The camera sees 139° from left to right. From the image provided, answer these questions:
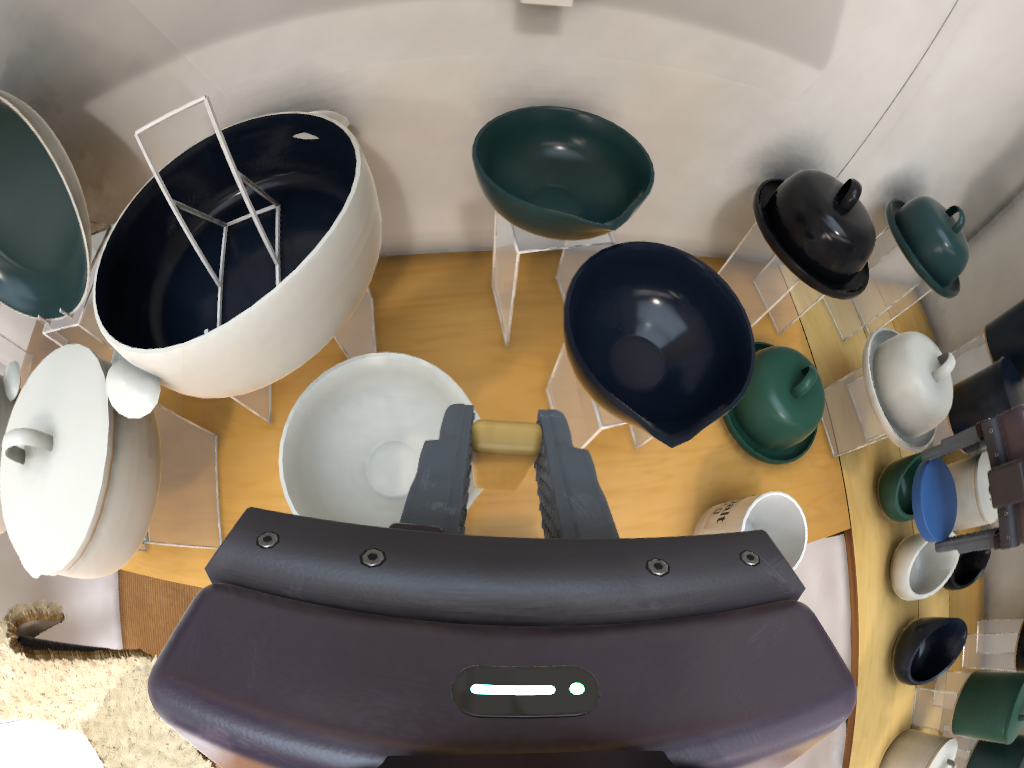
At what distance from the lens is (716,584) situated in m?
0.06

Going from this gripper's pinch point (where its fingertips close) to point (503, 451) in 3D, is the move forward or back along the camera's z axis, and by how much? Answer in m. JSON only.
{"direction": "back", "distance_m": 0.025}

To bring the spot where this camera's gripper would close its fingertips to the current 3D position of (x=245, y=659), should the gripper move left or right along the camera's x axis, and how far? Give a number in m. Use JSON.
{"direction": "left", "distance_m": 0.034}

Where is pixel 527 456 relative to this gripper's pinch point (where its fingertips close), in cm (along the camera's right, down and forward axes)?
(0.8, 0.7, -2.3)

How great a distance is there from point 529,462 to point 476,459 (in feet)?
0.06

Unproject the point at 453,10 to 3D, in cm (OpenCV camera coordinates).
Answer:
(-4.2, -27.1, 21.8)

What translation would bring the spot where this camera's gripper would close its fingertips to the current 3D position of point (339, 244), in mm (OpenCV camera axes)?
(-91, -93, 44)

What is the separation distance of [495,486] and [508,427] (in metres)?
0.07

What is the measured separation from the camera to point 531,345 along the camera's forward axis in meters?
0.45

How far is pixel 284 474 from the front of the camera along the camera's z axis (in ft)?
0.75

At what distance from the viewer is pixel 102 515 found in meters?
0.18

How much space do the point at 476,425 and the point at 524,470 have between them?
34 mm

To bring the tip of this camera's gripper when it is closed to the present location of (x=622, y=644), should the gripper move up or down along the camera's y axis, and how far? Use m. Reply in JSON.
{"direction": "down", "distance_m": 0.020}

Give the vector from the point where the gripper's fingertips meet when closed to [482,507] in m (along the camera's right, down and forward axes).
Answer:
(-0.025, 0.099, 0.223)

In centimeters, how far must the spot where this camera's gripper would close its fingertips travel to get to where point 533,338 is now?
30.1

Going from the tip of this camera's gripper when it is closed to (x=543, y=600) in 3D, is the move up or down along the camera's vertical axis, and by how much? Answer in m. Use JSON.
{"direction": "down", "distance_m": 0.017}

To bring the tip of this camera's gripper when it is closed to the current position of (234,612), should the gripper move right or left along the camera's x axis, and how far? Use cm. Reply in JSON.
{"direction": "left", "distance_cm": 3.9}

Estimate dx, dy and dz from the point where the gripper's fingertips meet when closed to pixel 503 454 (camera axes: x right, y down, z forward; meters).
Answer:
(0.000, 0.006, -0.024)

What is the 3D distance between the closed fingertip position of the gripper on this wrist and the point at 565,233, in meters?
0.15

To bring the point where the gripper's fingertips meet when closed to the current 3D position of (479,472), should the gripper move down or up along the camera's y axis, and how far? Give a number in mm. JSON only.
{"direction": "down", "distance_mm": 19}
